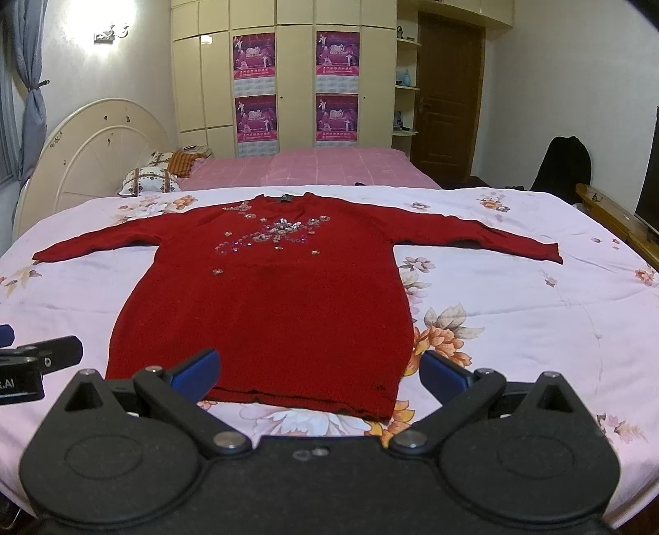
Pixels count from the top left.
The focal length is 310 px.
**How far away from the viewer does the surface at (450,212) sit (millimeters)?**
706mm.

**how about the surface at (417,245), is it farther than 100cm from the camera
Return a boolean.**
False

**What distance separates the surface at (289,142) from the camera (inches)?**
106.1in.

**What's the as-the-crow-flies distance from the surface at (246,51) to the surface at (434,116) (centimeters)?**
214.8cm.

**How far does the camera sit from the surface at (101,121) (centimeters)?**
130.9cm.

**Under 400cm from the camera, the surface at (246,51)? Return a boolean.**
True

